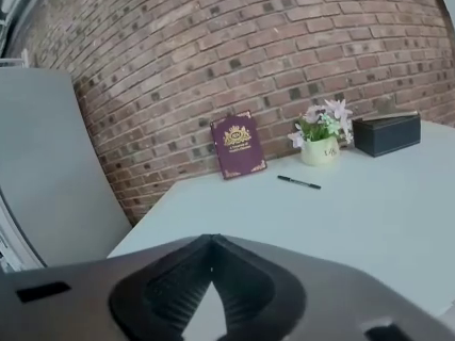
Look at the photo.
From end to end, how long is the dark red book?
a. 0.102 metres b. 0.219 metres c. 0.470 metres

b

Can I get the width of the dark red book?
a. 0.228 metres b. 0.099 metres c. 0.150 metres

c

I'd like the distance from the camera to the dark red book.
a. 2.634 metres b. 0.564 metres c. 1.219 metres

b

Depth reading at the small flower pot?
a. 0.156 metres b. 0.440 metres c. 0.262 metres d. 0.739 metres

b

